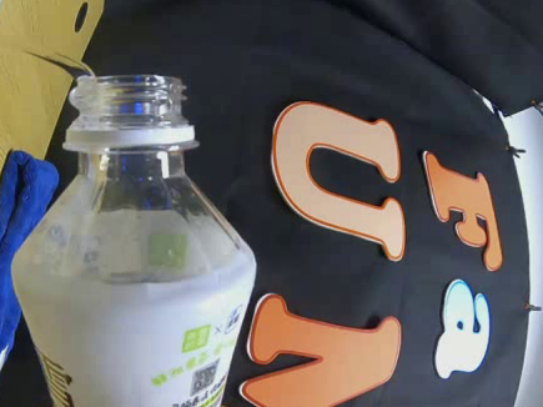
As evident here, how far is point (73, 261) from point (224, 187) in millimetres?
428

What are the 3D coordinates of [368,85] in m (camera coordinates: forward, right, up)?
(0.711, 0.197, 0.246)

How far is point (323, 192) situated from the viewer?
557 millimetres

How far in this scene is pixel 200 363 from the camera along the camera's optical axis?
77mm

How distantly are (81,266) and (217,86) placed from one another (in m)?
0.516

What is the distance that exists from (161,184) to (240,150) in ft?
1.465

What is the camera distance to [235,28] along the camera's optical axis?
0.603 m

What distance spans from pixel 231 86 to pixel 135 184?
50.9 cm

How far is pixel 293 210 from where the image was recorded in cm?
52.7

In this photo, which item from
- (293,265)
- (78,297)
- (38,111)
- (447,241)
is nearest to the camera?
(78,297)

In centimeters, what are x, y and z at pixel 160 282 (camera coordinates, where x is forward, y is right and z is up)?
(6.7, -1.9, -1.6)

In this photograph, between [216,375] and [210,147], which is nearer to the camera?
[216,375]

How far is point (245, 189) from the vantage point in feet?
1.651

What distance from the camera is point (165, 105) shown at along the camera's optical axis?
3.03 inches

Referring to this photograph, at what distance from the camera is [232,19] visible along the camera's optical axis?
1.995ft

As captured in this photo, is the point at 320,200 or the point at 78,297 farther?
the point at 320,200

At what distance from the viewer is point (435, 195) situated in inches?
28.24

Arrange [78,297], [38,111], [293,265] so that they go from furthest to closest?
[293,265] > [38,111] > [78,297]

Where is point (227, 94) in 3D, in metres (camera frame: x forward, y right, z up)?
(0.543, -0.053, 0.174)

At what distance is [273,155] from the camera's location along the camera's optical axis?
539 millimetres

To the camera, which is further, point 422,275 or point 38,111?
point 422,275

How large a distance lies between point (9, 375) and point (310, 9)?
834 mm

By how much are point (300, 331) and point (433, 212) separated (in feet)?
1.263
